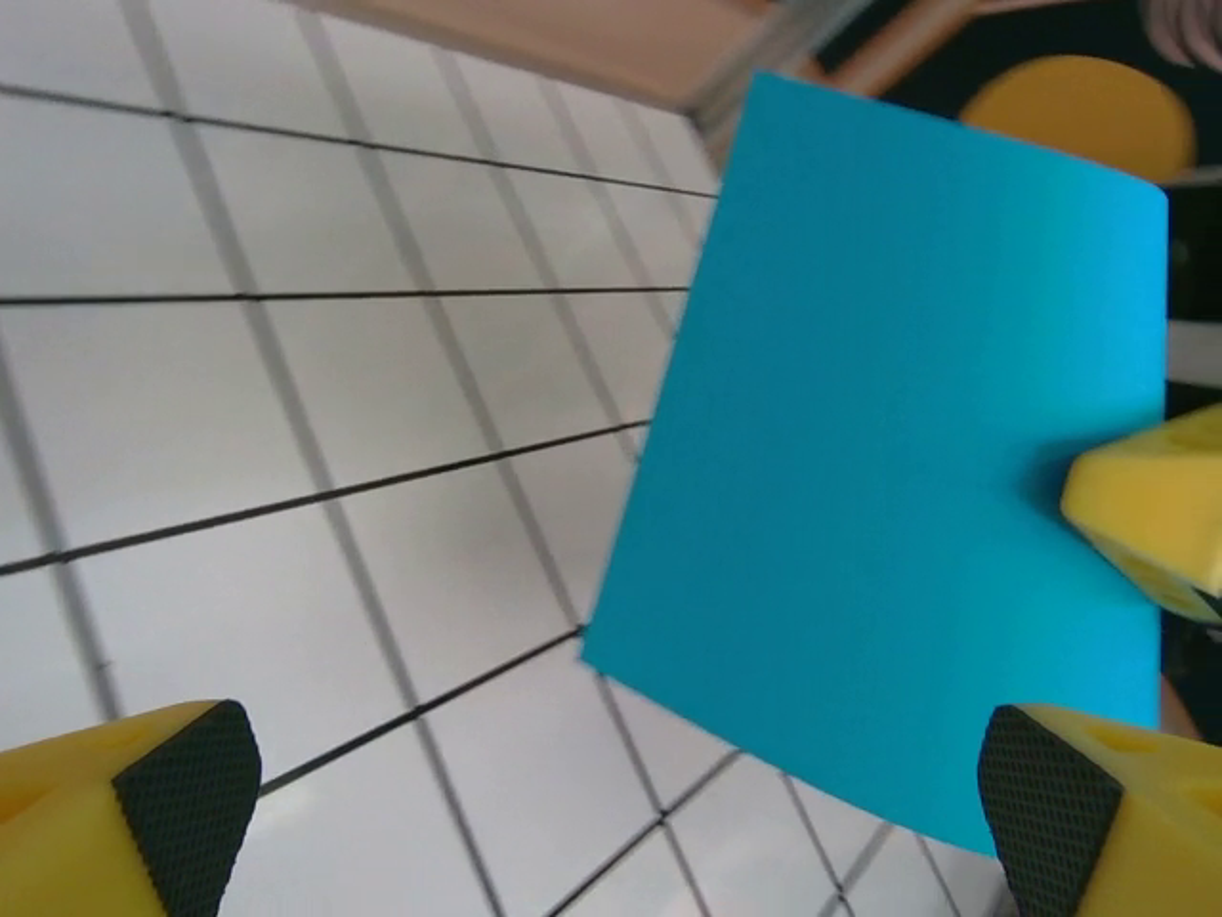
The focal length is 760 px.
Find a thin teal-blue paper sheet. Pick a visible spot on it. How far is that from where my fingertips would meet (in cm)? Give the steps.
Where the fingertips would meet: at (618, 738), depth ≈ 9.4 cm
Thin teal-blue paper sheet: at (850, 572), depth ≈ 20.1 cm
Forward = object depth − fingertip depth = 20.1 − 9.4 = 10.7 cm
Right of the fingertips ≈ 6.3 cm
Down from the fingertips ≈ -0.5 cm
Distance = √(forward² + right² + down²) = √(10.7² + 6.3² + (-0.5)²) = 12.4 cm
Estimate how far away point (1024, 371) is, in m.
0.178
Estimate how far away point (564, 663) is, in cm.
37.2
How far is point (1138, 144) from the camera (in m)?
0.596
